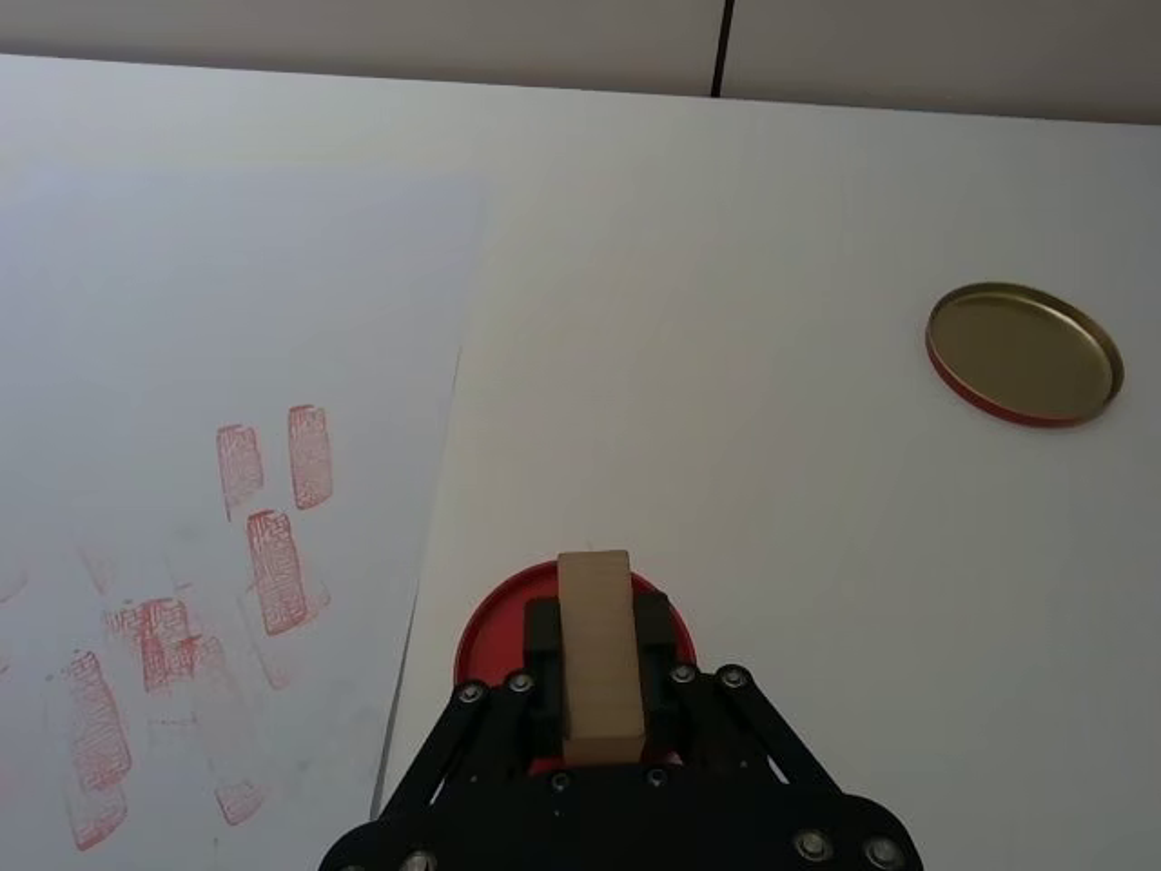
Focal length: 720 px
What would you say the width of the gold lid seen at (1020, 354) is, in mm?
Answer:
65 mm
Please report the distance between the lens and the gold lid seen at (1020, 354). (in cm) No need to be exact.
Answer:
25 cm
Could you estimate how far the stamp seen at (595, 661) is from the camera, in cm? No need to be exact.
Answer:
16 cm
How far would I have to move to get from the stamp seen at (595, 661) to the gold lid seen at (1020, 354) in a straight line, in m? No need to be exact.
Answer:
0.19 m
